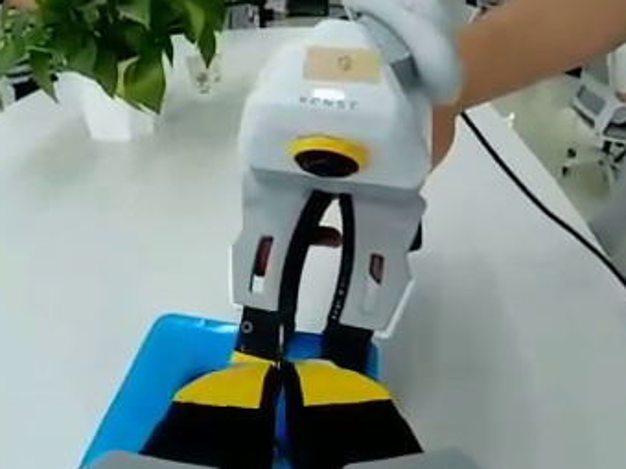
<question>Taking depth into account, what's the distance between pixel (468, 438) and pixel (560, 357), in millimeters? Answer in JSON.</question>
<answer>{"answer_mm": 98}</answer>
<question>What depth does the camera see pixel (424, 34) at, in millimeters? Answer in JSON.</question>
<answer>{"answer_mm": 115}</answer>
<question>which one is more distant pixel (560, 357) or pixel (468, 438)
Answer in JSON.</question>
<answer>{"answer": "pixel (560, 357)"}</answer>
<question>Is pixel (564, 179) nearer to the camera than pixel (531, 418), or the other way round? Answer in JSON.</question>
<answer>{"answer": "pixel (531, 418)"}</answer>
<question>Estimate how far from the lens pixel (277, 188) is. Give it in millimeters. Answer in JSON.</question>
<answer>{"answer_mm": 178}</answer>
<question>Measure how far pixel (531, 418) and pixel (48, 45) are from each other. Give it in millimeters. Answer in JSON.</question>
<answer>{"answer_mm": 610}</answer>
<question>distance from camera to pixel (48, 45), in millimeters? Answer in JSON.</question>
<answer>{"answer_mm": 364}</answer>
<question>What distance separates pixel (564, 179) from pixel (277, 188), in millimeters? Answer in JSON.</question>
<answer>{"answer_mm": 2413}</answer>
